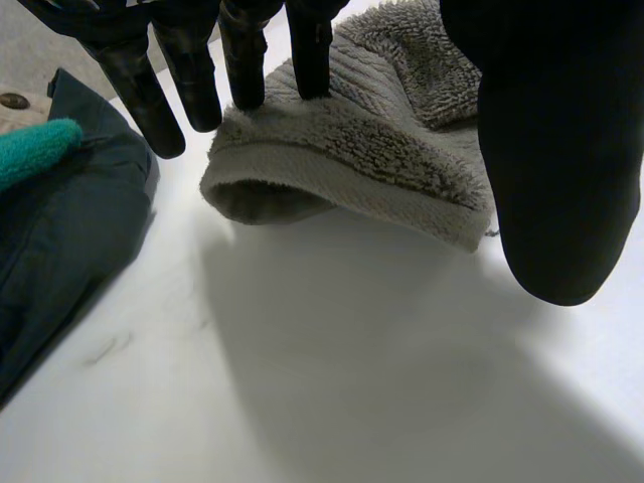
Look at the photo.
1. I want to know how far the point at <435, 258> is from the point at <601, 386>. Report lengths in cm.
6.0
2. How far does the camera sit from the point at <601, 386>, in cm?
10.3
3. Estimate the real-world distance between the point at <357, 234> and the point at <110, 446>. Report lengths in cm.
11.5
